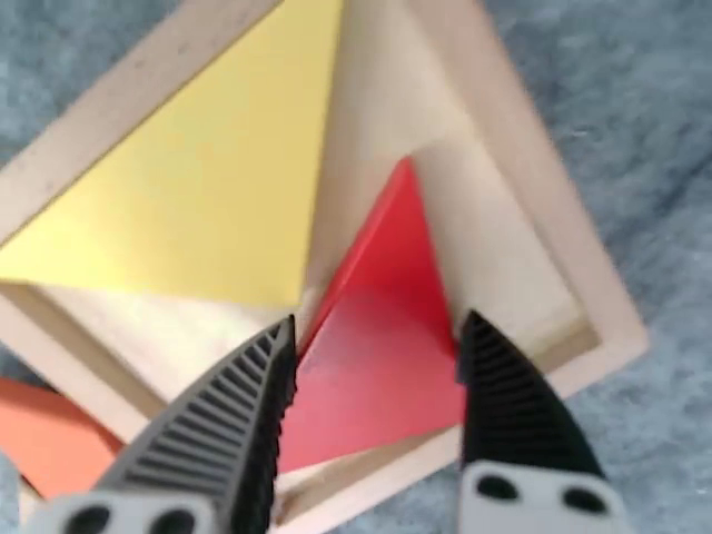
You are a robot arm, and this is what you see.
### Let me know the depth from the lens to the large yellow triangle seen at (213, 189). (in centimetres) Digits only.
10.1

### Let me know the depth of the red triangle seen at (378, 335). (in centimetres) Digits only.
12.0

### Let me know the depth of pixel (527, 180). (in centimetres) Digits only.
10.6

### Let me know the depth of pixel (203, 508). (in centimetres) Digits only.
7.0

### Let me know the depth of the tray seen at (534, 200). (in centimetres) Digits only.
10.8

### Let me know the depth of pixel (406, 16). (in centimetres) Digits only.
9.3

